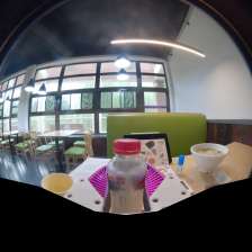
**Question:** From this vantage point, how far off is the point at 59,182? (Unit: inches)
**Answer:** Roughly 6.5 in.

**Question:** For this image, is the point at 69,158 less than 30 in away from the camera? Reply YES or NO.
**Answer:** NO.

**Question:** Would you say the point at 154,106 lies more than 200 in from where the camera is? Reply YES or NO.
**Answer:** NO.

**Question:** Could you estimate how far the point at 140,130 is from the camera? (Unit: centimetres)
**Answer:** Roughly 105.3 cm from the viewpoint.

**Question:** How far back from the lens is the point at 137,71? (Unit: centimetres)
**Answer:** Estimated at 278.2 cm.

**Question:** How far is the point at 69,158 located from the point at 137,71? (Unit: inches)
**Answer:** Straight line: 117.2 in.

